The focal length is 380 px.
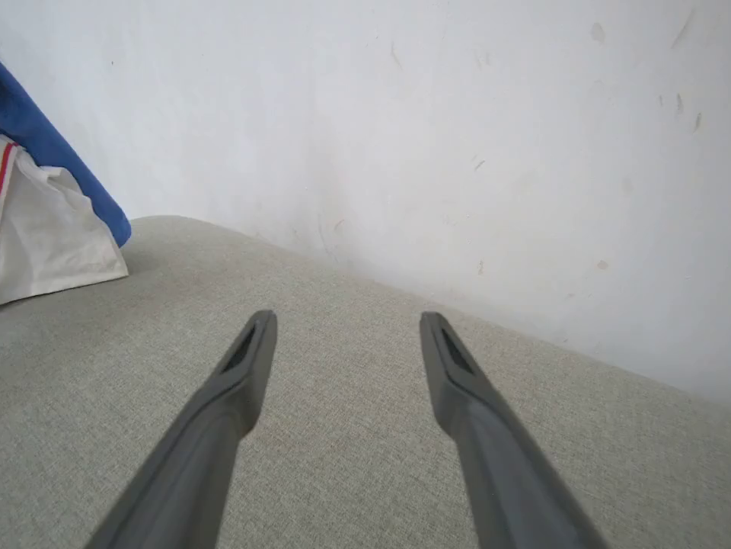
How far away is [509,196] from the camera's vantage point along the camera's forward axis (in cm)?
43.2

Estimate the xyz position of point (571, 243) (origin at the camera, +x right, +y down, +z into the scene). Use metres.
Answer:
(0.223, -0.034, 0.418)

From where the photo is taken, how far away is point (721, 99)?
30.4 centimetres

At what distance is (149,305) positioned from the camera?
0.358 m

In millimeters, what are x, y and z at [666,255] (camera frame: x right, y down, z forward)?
(293, -18, 374)

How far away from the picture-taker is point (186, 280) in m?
0.404

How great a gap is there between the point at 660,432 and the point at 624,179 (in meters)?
0.226

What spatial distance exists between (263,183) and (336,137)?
0.185 m

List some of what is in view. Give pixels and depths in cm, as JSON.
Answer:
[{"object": "white wall", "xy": [473, 115], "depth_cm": 41.4}]

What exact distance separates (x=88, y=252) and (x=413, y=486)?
0.388 meters

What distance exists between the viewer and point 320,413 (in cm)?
26.0

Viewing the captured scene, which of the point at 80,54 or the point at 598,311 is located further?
the point at 80,54

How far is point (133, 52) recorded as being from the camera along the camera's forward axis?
0.676 metres

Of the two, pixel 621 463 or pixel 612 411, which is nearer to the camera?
pixel 621 463

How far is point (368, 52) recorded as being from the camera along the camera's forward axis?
0.447 metres

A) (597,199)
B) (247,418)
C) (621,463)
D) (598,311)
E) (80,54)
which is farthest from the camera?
(80,54)

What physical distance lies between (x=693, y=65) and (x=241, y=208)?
0.647 metres

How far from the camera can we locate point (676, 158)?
0.337 m
